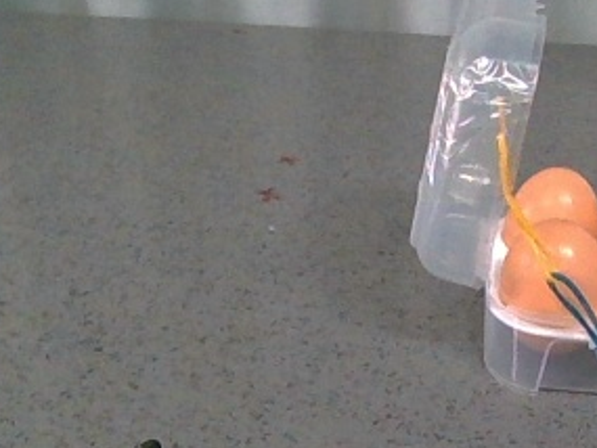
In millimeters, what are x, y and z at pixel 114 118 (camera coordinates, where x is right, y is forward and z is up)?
(-118, 585, 68)

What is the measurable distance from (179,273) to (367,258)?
0.290 feet

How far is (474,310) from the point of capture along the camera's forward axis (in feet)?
1.19

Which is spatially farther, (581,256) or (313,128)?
(313,128)

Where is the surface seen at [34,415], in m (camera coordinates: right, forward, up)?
(-0.093, 0.313, -0.069)

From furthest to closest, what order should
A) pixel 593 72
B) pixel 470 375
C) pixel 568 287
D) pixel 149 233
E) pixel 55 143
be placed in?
pixel 593 72 > pixel 55 143 > pixel 149 233 > pixel 470 375 > pixel 568 287

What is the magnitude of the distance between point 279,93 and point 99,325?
30.8 cm

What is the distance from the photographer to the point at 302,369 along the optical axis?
0.33m

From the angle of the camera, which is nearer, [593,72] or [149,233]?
[149,233]

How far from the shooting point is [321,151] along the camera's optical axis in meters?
0.53

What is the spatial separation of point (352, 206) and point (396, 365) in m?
0.14

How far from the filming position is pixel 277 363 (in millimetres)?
334

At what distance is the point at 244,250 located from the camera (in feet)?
1.37

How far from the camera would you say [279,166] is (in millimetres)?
508

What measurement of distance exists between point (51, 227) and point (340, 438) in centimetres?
21.9

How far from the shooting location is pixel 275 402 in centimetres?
31.2

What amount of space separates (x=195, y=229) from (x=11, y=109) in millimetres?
227

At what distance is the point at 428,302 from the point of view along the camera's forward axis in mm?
368

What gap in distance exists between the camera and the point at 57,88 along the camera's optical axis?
0.64 m

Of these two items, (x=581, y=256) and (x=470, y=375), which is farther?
(x=470, y=375)

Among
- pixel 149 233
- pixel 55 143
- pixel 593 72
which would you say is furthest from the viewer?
pixel 593 72

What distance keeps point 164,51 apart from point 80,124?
0.588ft

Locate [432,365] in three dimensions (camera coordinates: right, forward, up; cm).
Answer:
(5.4, 32.8, -5.7)
